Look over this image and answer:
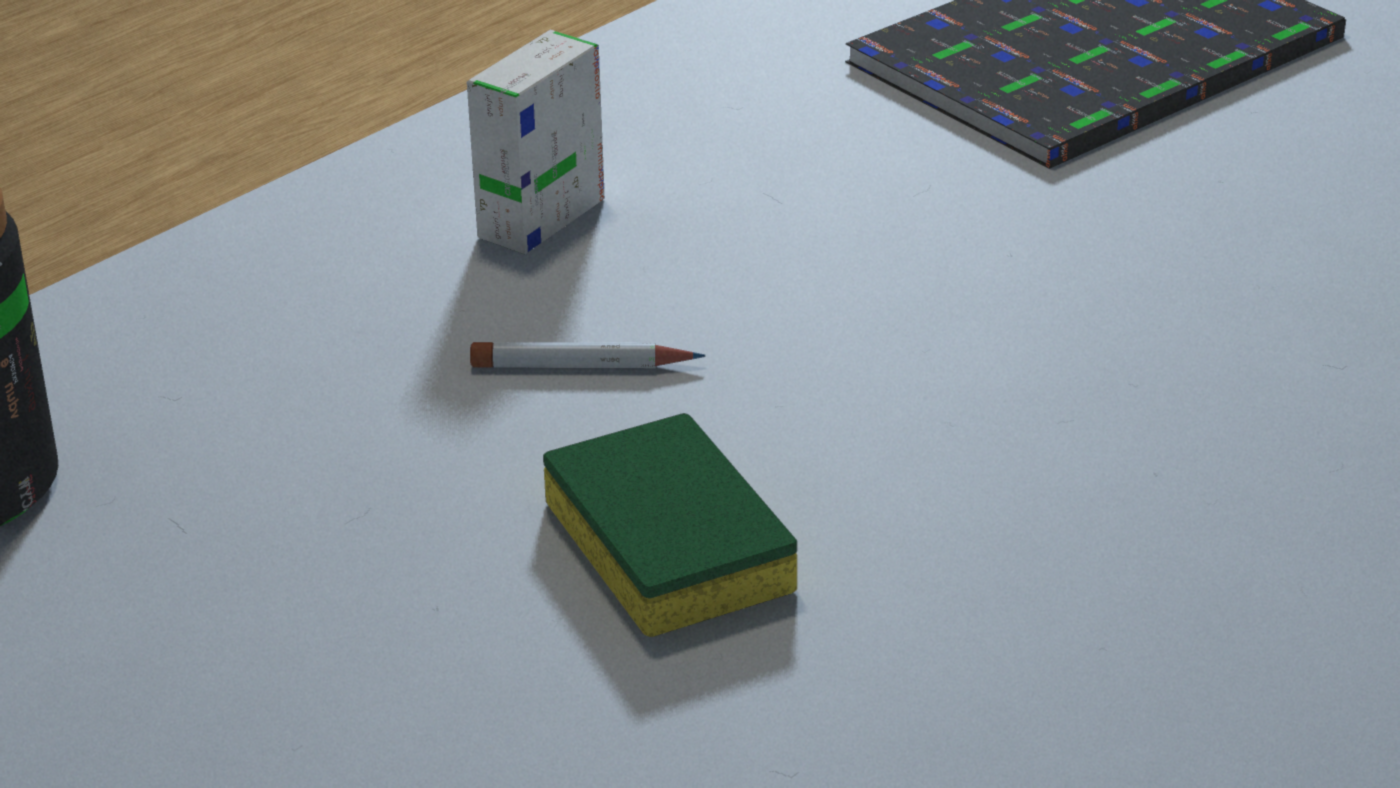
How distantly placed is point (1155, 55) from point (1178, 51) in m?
0.01

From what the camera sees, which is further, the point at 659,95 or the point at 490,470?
the point at 659,95

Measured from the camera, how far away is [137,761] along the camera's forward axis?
104.5cm

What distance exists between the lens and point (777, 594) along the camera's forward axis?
1.12 metres

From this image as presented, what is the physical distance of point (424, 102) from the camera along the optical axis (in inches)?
133.16

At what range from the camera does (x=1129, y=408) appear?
48.49 inches

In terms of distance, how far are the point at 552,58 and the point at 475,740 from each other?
1.333 ft

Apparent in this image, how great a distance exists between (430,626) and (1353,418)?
0.42 metres

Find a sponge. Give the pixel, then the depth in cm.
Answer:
[670, 524], 112.0 cm

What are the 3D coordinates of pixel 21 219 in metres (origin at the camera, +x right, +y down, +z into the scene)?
(-0.776, -0.200, 3.160)

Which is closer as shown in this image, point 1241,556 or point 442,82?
point 1241,556

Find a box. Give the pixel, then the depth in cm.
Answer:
[536,140], 132.6 cm

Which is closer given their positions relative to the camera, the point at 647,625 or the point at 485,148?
the point at 647,625

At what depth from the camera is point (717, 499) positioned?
1.13 meters

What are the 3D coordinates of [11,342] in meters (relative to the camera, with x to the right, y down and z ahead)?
(-0.282, -0.021, 1.132)

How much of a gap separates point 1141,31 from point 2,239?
2.198 feet

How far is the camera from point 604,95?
1487 millimetres

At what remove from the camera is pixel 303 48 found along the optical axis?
3509mm

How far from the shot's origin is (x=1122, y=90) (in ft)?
4.78
